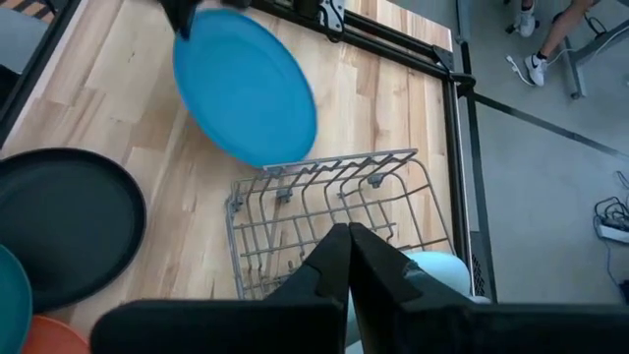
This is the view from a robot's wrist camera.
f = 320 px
Which of the spot at pixel <402, 32> and the rack at pixel <324, 210> is at the greater distance from the camera?
the spot at pixel <402, 32>
What distance separates the blue plate at pixel <246, 84> from the camera?
approx. 48.7 centimetres
Need the farther of the spot at pixel <318, 139> and the spot at pixel <562, 48> from the camera.
the spot at pixel <562, 48>
i need the depth for the spot at pixel <501, 106>
approx. 211.0 centimetres
From where the camera sits, does the spot at pixel <541, 81> lie nearer than the spot at pixel <70, 26>? Reply YES or NO.
NO
